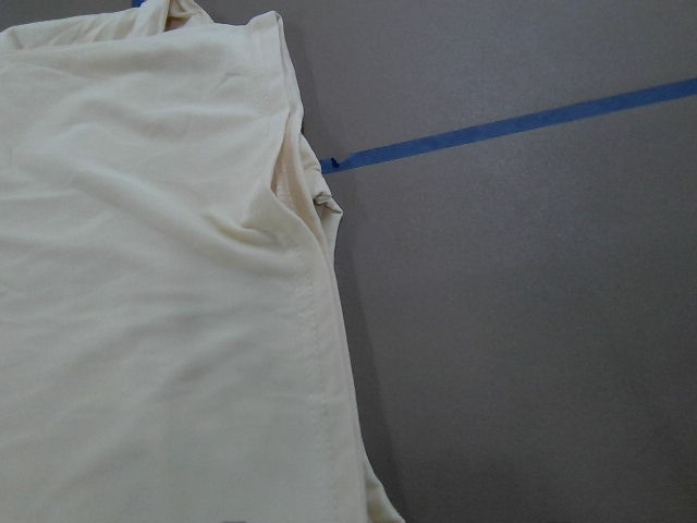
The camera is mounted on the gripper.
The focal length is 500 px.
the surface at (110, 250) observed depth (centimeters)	28
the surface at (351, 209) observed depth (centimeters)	27
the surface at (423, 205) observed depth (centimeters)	26
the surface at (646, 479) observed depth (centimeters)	20
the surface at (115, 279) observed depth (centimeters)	27
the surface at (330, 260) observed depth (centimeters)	26
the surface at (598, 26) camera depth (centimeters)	29
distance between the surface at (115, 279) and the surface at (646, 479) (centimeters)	27
